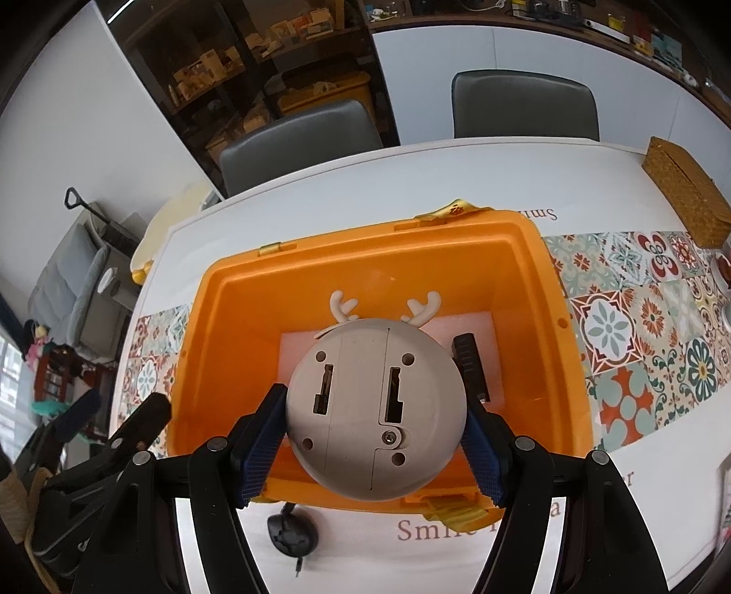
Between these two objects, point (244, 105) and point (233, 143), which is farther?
point (244, 105)

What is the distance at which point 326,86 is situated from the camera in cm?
81.3

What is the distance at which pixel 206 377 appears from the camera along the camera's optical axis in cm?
21.3

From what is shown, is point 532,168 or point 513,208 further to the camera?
point 532,168

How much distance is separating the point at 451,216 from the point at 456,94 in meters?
0.482

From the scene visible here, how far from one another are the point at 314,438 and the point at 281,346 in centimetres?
26.4

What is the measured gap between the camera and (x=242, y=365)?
0.266 meters

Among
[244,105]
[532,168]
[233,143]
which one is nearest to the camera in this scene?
[532,168]

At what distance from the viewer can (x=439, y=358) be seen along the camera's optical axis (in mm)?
96

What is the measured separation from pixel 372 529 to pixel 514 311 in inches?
9.92

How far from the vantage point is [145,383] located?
396mm

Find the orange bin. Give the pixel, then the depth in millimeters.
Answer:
[525,246], 175 millimeters

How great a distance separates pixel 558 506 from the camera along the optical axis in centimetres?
18.9

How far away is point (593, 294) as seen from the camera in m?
0.278

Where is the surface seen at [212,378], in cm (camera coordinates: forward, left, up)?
(22.0, 14.1, -5.7)

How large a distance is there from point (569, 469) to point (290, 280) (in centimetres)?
24.1

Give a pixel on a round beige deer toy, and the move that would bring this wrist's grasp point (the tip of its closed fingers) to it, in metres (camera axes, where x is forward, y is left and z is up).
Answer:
(376, 411), offset (-0.039, -0.001, 0.005)

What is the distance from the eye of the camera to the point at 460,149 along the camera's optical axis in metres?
0.465

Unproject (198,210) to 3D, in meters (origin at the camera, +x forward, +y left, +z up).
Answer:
(1.126, 0.842, 0.512)
